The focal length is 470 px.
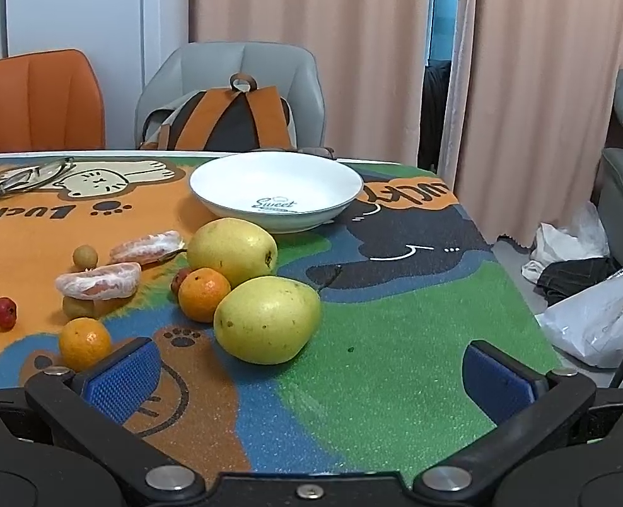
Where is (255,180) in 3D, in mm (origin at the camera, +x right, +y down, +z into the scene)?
(-73, -93, 600)

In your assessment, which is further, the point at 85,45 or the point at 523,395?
the point at 85,45

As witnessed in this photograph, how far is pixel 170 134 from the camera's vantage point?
0.96m

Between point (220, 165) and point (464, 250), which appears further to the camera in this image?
point (220, 165)

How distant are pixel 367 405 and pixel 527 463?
24.9 cm

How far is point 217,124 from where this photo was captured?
3.190 ft

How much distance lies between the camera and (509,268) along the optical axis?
1878 mm

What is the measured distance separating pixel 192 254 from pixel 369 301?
157mm

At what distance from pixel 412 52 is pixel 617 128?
1075 mm

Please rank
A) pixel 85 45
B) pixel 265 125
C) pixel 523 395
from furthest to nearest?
pixel 85 45
pixel 265 125
pixel 523 395

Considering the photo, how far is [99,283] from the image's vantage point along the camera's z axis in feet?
1.12

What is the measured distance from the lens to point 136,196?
22.88 inches

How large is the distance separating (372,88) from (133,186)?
4.257ft

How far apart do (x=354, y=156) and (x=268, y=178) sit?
125.0 cm

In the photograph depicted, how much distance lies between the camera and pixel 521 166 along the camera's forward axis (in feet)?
6.06

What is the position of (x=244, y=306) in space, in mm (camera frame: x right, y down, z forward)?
(-43, 34, 301)

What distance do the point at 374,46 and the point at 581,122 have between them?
3.222 ft

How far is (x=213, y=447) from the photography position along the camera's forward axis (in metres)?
0.26

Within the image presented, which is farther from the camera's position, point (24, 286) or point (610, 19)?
point (610, 19)

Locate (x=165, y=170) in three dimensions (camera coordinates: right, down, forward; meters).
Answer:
(-0.217, -0.122, 0.669)

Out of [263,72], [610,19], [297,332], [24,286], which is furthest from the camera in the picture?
[610,19]

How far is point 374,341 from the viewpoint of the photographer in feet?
1.17

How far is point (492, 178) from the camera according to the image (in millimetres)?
1868
